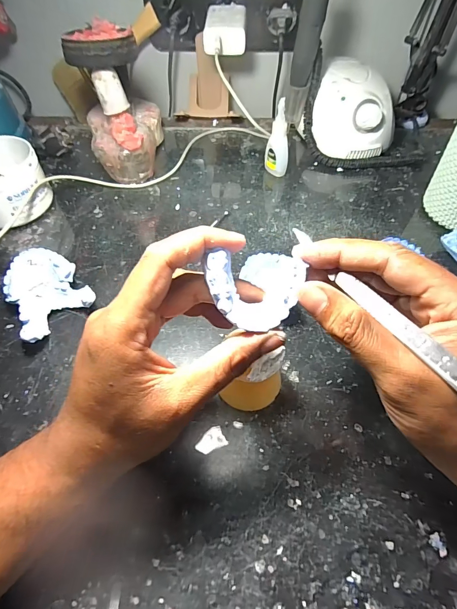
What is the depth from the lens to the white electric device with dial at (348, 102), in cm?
46.5
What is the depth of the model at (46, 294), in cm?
32.6
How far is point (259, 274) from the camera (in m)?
0.183
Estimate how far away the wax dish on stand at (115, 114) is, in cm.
40.5
